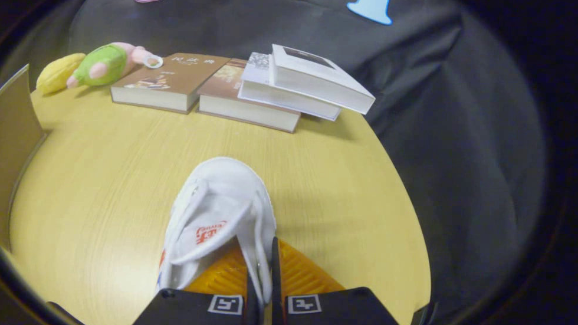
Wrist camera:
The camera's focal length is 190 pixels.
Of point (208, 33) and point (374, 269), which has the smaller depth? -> Point (374, 269), I think.
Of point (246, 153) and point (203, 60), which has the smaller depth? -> Point (246, 153), I think.
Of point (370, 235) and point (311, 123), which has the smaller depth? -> Point (370, 235), I think.
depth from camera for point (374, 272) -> Somewhere near 18.9 centimetres.
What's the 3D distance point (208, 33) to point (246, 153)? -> ~61.1 centimetres
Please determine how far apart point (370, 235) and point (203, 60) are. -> I'd say 53.8 centimetres.
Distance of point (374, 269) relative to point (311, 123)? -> 31.0 centimetres
